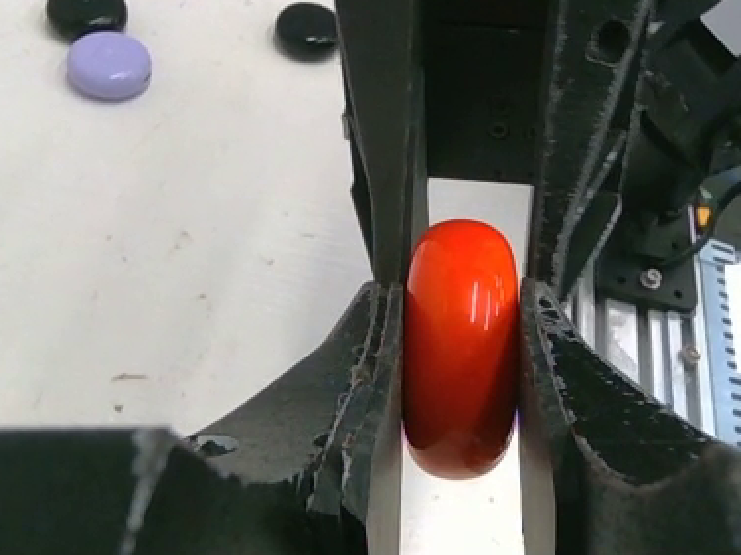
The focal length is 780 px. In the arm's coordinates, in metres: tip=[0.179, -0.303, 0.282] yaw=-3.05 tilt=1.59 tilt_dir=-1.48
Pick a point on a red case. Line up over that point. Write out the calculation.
Red case: pixel (461, 348)
Going straight down, the gripper lands at: (465, 301)
Offset right in the picture ≈ -0.003 m
Offset up in the picture ≈ -0.018 m
Picture right, in the arm's axes = (cos(yaw), sin(yaw)) = (cos(-3.05), sin(-3.05)) = (-0.996, -0.091)
Picture up, in the arm's axes = (-sin(yaw), cos(yaw)) = (0.091, -0.996)
Move = offset right × picture right + offset up × picture up = -0.003 × (-0.996, -0.091) + (-0.018) × (0.091, -0.996) = (0.001, 0.018) m
Goal = tip + move = (0.179, -0.303) + (0.001, 0.018) = (0.180, -0.285) m
Length of the move = √(0.001² + 0.018²) = 0.018 m
Lined up to begin with (within 0.02 m)? 0.018 < 0.02, so yes
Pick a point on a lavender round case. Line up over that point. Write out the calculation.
Lavender round case: pixel (109, 66)
Going straight down, the gripper lands at: (465, 301)
Offset right in the picture ≈ -0.173 m
Offset up in the picture ≈ 0.290 m
Picture right, in the arm's axes = (cos(yaw), sin(yaw)) = (cos(-3.05), sin(-3.05)) = (-0.996, -0.091)
Picture up, in the arm's axes = (-sin(yaw), cos(yaw)) = (0.091, -0.996)
Move = offset right × picture right + offset up × picture up = -0.173 × (-0.996, -0.091) + 0.290 × (0.091, -0.996) = (0.199, -0.273) m
Goal = tip + move = (0.179, -0.303) + (0.199, -0.273) = (0.378, -0.576) m
Length of the move = √(0.199² + (-0.273)²) = 0.338 m
Lined up to begin with (within 0.02 m)? 0.338 ≥ 0.02, so no
